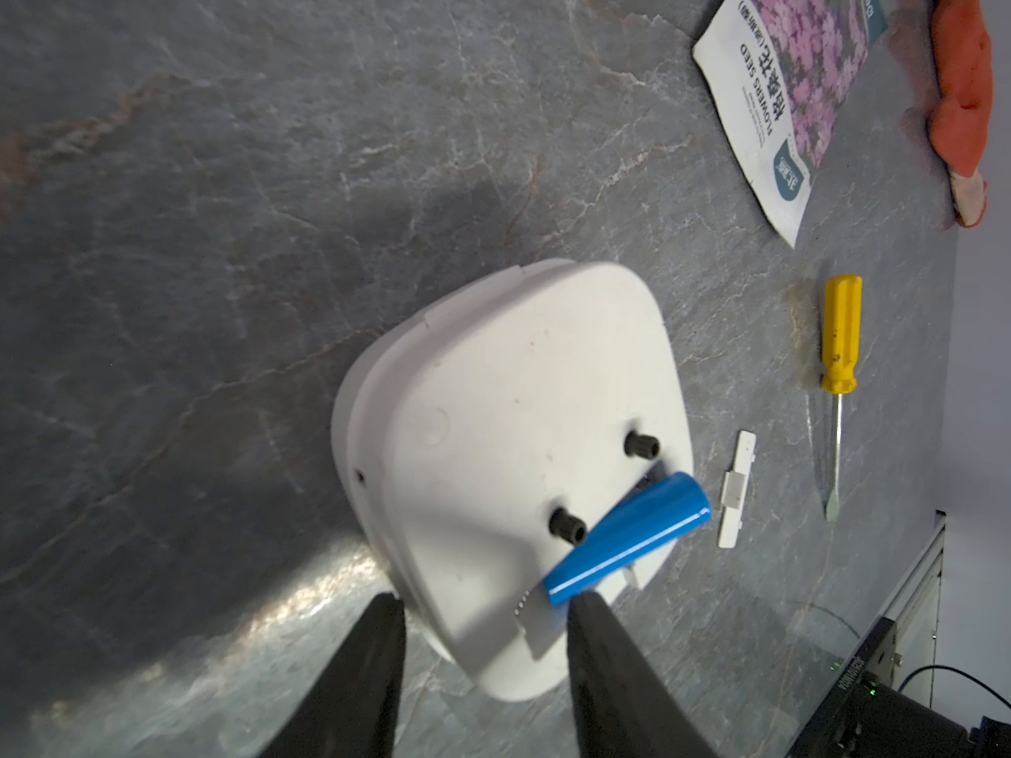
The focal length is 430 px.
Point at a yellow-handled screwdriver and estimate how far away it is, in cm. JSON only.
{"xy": [843, 290], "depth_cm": 24.8}
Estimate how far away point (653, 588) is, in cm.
19.0
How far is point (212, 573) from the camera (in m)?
0.097
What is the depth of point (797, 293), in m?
0.244
